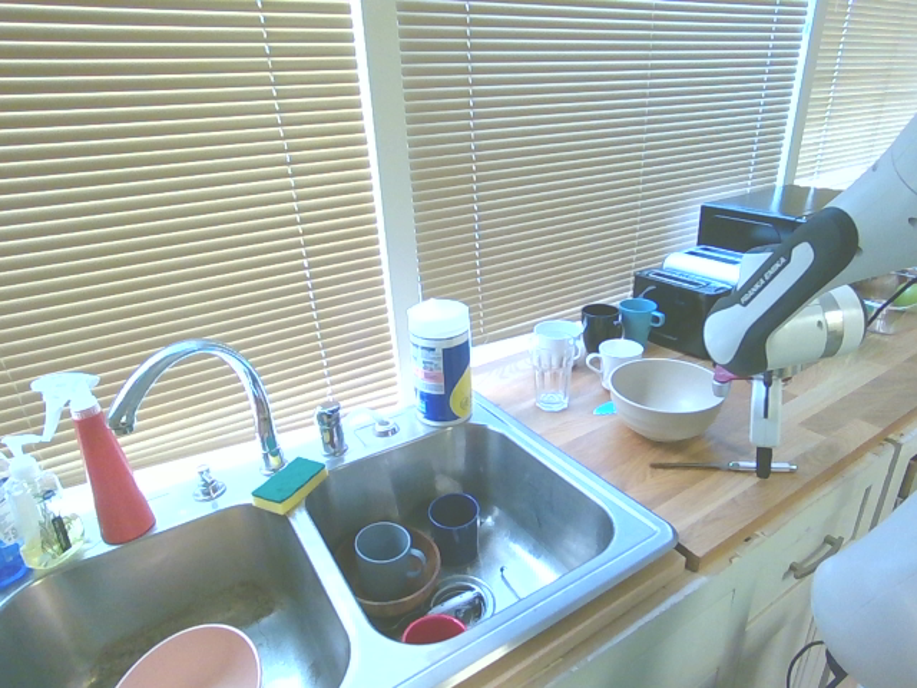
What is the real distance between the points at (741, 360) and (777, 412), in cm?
13.7
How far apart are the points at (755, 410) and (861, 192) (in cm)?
33.4
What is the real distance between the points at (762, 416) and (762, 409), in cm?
1.5
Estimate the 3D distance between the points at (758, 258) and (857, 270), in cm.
21.9
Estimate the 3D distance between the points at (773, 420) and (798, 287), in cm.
25.6
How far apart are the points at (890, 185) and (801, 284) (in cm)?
11.0
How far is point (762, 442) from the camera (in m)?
0.75
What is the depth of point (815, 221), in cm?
52.4
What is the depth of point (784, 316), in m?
0.59
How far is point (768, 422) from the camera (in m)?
0.74
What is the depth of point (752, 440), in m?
0.76
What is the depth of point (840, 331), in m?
0.64
